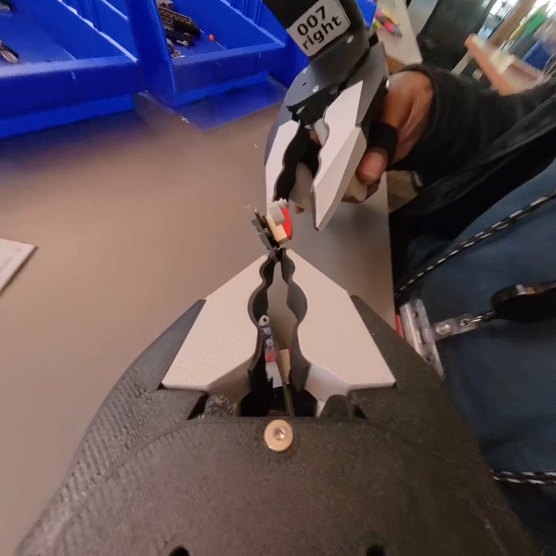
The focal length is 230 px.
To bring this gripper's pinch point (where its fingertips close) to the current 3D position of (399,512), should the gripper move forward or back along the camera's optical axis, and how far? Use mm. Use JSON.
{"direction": "back", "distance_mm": 112}

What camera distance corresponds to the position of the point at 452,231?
0.29m

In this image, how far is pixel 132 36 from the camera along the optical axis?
0.21 meters

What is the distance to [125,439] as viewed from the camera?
0.05m

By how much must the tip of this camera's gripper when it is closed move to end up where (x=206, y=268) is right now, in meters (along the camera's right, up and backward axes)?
(-0.061, -0.008, -0.048)

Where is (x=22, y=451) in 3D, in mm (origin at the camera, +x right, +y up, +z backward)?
(-132, -90, -121)

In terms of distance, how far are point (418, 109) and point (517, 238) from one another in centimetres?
13.9

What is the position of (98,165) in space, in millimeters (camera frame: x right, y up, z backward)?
(-168, 105, -218)

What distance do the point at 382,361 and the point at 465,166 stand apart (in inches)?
12.34

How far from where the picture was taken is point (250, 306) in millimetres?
91

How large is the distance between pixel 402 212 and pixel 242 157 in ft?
0.74

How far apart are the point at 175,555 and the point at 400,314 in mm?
245

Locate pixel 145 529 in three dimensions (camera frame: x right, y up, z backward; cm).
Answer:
(-2.2, -4.2, -3.9)

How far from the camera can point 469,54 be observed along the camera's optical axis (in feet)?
6.04

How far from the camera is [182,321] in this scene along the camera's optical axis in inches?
3.33

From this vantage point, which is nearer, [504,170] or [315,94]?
[315,94]

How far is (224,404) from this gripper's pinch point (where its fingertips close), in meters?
0.11

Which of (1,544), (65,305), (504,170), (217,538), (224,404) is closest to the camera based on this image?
(217,538)

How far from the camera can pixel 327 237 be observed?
25.9 cm

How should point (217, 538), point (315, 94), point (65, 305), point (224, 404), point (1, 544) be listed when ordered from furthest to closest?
point (315, 94) > point (65, 305) > point (1, 544) > point (224, 404) > point (217, 538)

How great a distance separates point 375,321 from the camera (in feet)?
0.28

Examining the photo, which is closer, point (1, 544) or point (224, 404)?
point (224, 404)

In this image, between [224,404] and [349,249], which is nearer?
[224,404]

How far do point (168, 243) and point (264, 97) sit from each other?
0.952 feet

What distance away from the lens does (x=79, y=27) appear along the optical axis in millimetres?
240

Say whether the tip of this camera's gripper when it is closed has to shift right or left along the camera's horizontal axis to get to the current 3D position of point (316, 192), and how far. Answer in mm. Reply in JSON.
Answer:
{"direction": "right", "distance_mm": 23}

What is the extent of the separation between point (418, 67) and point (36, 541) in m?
0.35
